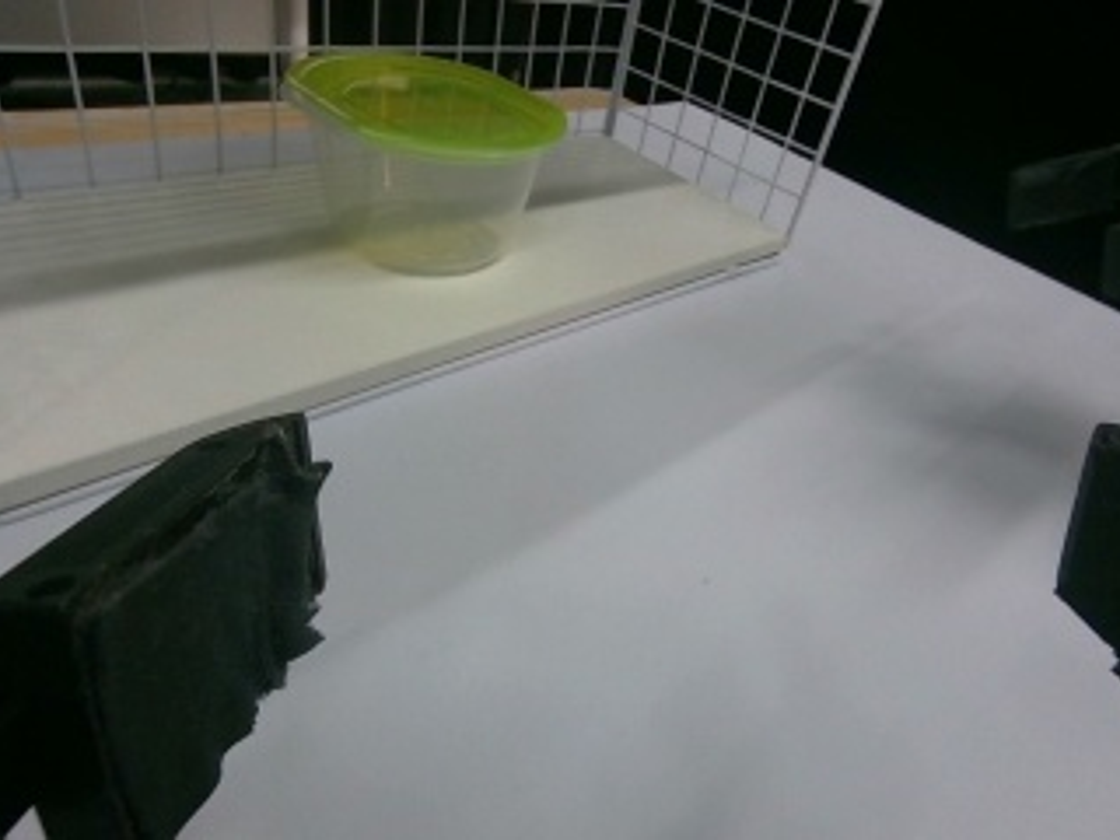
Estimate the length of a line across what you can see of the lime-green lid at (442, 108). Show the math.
Actual size ≈ 11.0 cm
Edges: (290, 83), (566, 129)
Size in pixels = √((566 - 290)² + (129 - 83)²) = 280 px
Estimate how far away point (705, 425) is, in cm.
30.7
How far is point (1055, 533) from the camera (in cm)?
30.4
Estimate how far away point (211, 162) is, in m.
0.353
